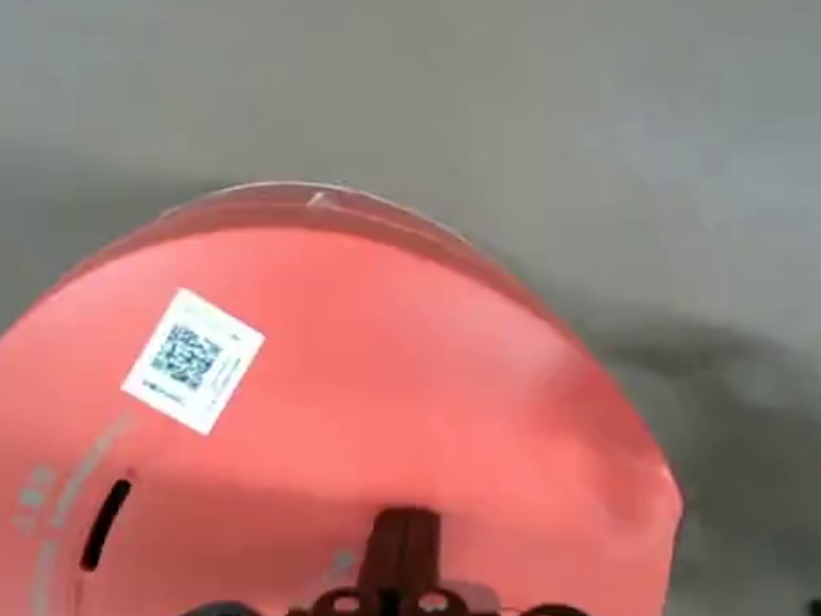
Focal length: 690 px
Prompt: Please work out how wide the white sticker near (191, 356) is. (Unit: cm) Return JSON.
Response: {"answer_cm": 2.0}

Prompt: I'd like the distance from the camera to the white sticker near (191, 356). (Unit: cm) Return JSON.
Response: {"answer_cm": 14.5}

